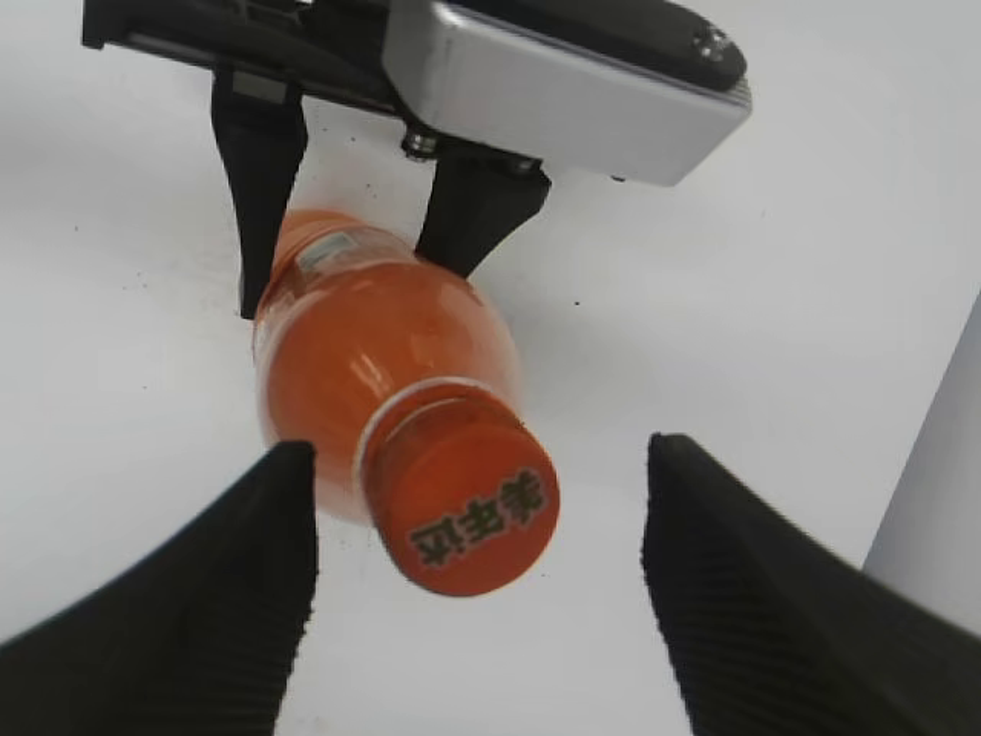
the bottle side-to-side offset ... left 0.02 meters
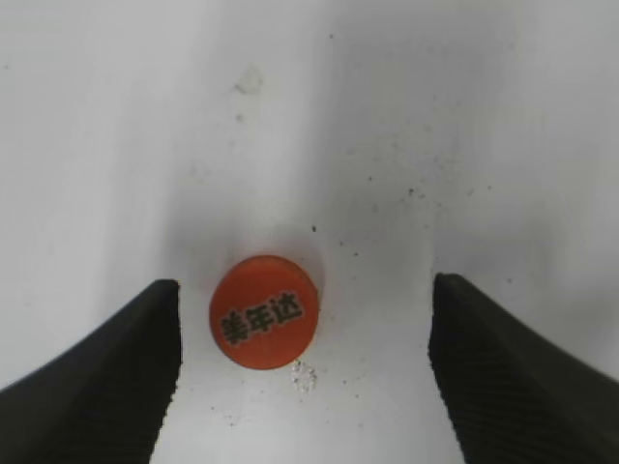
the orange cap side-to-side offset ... left 0.01 meters
